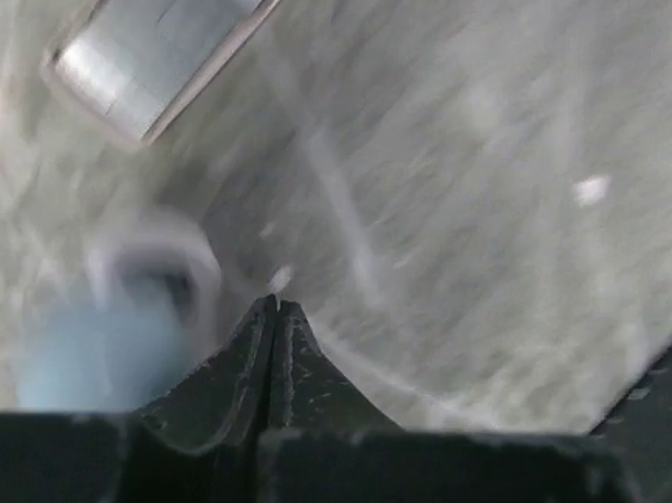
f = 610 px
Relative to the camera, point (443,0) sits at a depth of 16.9 cm.
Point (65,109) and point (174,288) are 5.5 cm apart.
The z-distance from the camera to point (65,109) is 14.7 cm.
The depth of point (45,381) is 16.4 cm.
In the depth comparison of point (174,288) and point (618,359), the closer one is point (174,288).
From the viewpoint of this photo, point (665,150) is 20.7 cm away.
